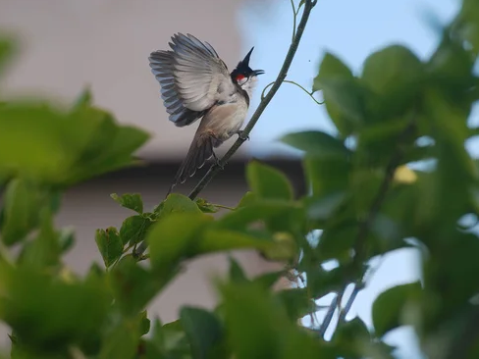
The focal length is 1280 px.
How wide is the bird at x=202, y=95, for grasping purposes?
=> The bird at x=202, y=95 has a width of 9 cm.
